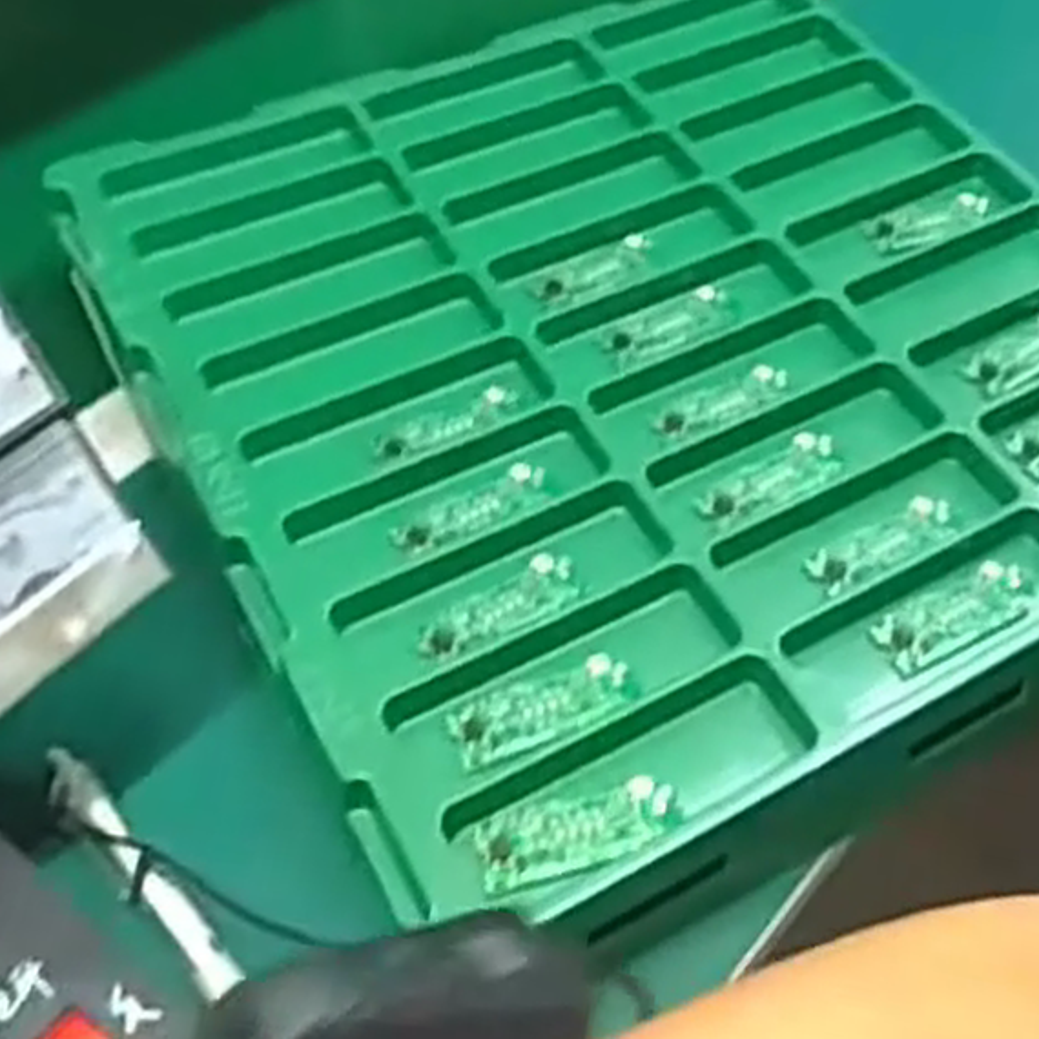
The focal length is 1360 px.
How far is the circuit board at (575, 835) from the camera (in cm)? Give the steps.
Edge pixels: (478, 861), (678, 800)
Physical span ≈ 6.1 cm
Span in pixels = sqrt((678 - 478)^2 + (861 - 800)^2) = 209 px
Depth = focal length * physical span / span in pixels = 1360 * 6.1 / 209 = 39.7 cm
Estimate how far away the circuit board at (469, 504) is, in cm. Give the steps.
Edge pixels: (397, 548), (545, 470)
Physical span ≈ 5.8 cm
Span in pixels = sqrt((545 - 397)^2 + (548 - 470)^2) = 167 px
Depth = focal length * physical span / span in pixels = 1360 * 5.8 / 167 = 47.2 cm
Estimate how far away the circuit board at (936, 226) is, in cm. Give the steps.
Edge pixels: (869, 239), (993, 201)
Physical span ≈ 5.6 cm
Span in pixels = sqrt((993 - 869)^2 + (239 - 201)^2) = 130 px
Depth = focal length * physical span / span in pixels = 1360 * 5.6 / 130 = 58.6 cm
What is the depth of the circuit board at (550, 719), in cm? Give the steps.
Edge pixels: (453, 743), (631, 673)
Physical span ≈ 6.0 cm
Span in pixels = sqrt((631 - 453)^2 + (743 - 673)^2) = 191 px
Depth = focal length * physical span / span in pixels = 1360 * 6.0 / 191 = 42.7 cm
